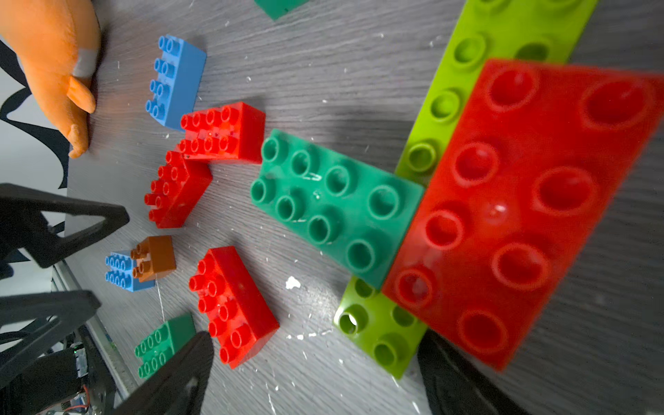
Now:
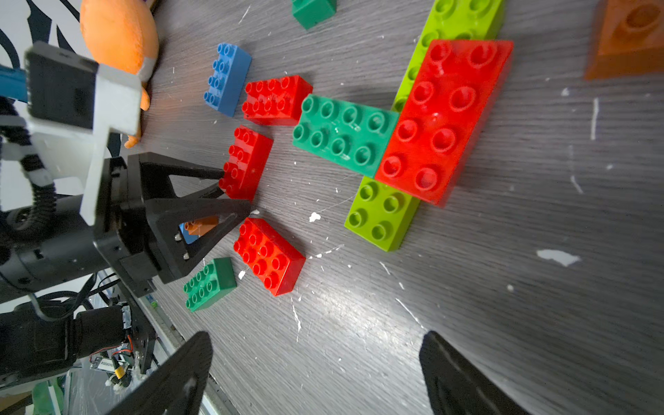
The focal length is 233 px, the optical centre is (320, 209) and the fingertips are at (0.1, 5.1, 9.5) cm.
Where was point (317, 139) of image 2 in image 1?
[287, 206]
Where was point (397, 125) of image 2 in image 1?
[422, 211]
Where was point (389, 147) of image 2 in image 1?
[408, 249]
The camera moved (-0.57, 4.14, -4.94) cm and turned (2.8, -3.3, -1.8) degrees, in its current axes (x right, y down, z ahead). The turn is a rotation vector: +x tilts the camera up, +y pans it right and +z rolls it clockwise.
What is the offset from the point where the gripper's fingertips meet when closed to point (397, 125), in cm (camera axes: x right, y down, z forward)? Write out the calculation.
Same point in image 1: (422, 211)
Lens distortion: small
Corrected for the turn = (422, 211) rotated by (-2.8, 3.3, 1.8) degrees = (438, 226)
Parallax in y = 226 - 125 = 101 px
Pixels from centre = 226 - 209 = 17 px
Depth = (focal length * move down - pixels from centre * move ahead) / parallax = (233 * 4.14 - 17 * (-4.94)) / 101 = (964.62 - (-83.98)) / 101 = 1048.6 / 101 = 10.4 cm
Right of the camera ~ 3.5 cm
Down from the camera ~ -3.5 cm
Offset = (right, down, depth) - fingertips = (3.5, -3.5, 10.4) - (0.1, 5.1, 9.5) = (3.4, -8.6, 0.9) cm
Between the fingers? no
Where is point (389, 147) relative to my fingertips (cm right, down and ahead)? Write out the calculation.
Same point in image 1: (408, 249)
Lens distortion: small
Corrected for the turn = (408, 249) rotated by (-2.8, 3.3, 1.8) degrees = (423, 265)
Parallax in y = 265 - 147 = 118 px
Pixels from centre = 265 - 209 = 56 px
Depth = (focal length * move down - pixels from centre * move ahead) / parallax = (233 * 4.14 - 56 * (-4.94)) / 118 = (964.62 - (-276.64)) / 118 = 1241.26 / 118 = 10.5 cm
Right of the camera ~ 3.1 cm
Down from the camera ~ -2.6 cm
Offset = (right, down, depth) - fingertips = (3.1, -2.6, 10.5) - (0.1, 5.1, 9.5) = (3.0, -7.7, 1.0) cm
Between the fingers? no
